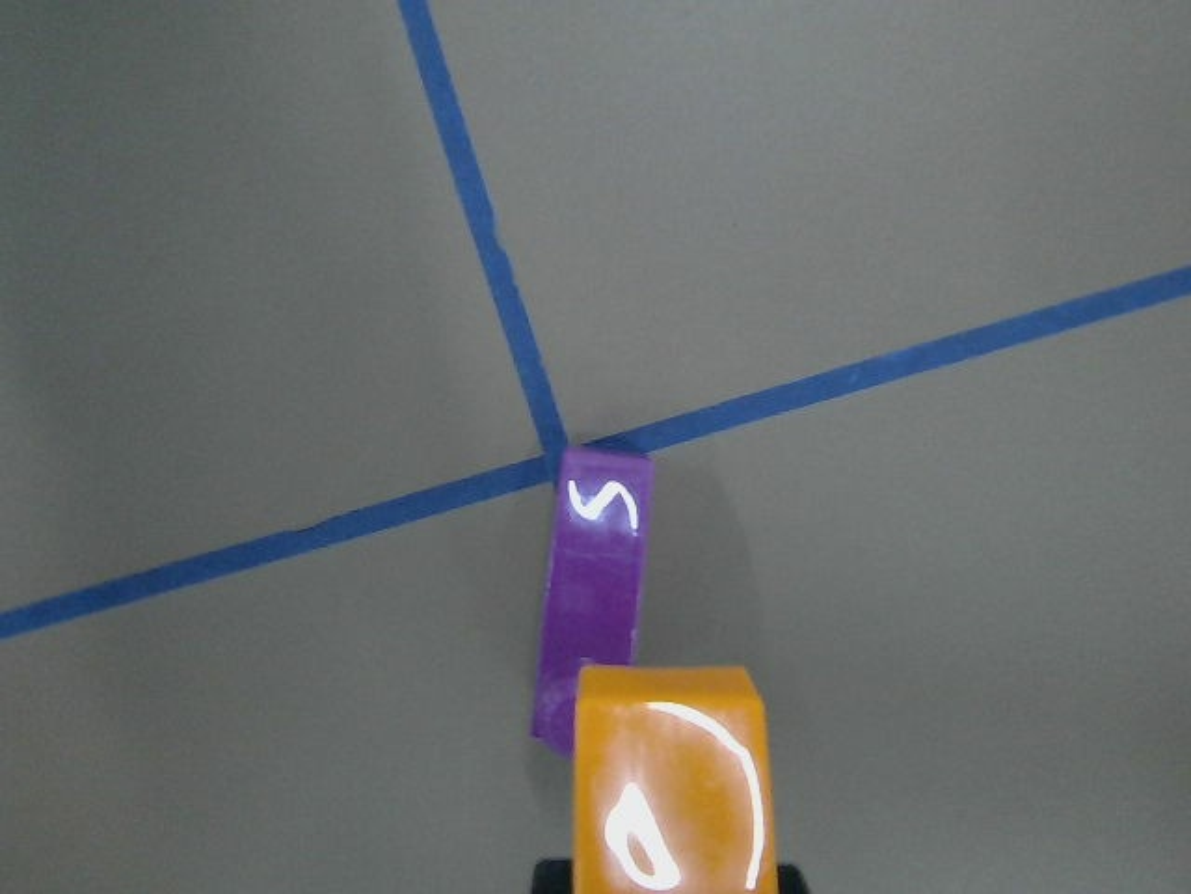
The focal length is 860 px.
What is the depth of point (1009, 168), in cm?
29.6
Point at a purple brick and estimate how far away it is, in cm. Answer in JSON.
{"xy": [605, 488], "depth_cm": 28.3}
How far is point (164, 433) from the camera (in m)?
0.31
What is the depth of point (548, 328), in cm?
30.6
